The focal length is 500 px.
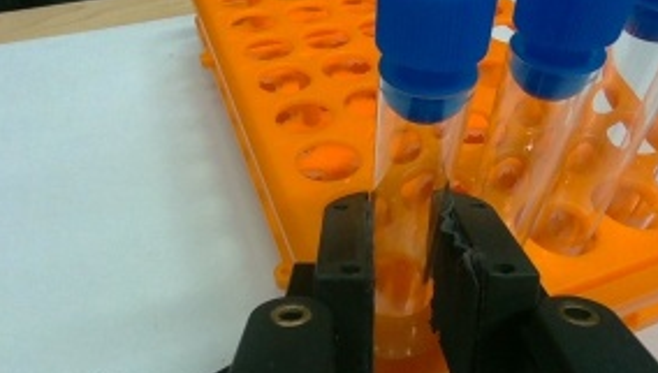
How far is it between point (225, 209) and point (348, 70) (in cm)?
7.1

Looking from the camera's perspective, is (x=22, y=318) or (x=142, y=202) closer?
(x=22, y=318)

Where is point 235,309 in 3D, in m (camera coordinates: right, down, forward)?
(-0.031, 0.041, 0.165)

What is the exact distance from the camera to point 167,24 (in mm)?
316

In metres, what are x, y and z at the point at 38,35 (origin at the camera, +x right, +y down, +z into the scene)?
(-0.190, -0.098, 0.346)

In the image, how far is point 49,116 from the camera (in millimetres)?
248

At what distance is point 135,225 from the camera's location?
195mm

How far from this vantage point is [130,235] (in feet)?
0.628

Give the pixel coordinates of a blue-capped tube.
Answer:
[420,140]

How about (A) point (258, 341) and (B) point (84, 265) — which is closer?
(A) point (258, 341)

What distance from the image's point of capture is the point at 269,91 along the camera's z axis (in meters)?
0.176

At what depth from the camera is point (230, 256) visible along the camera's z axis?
0.182 meters

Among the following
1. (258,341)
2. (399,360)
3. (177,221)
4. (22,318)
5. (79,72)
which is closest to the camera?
(258,341)

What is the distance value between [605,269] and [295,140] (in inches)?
3.53

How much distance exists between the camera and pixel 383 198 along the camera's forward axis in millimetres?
83

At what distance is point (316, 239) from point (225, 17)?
13.6 centimetres

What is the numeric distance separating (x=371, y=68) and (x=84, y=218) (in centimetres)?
12.3

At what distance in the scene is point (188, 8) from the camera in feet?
1.193
